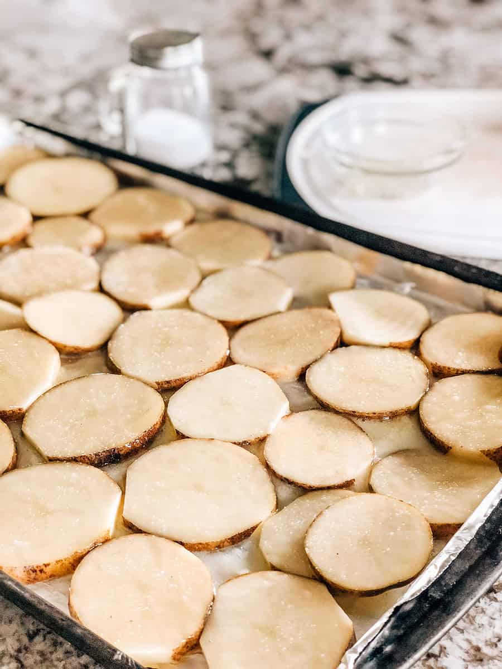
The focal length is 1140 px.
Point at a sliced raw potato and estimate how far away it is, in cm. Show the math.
Location: (198, 494)
Opposite edges: (126, 492), (274, 495)
Size in pixels = √((274 - 126)² + (495 - 492)²) = 148 px
True size ≈ 6.5 cm
Distance = focal length · true size / size in pixels = 1140 · 6.5 / 148 = 50.1 cm
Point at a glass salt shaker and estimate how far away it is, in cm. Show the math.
Location: (163, 100)
Opposite edges: (154, 30), (169, 164)
Size in pixels = √((169 - 154)² + (164 - 30)²) = 135 px
True size ≈ 8.4 cm
Distance = focal length · true size / size in pixels = 1140 · 8.4 / 135 = 70.9 cm
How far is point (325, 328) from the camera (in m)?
0.57
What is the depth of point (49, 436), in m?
0.52
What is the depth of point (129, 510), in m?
0.49
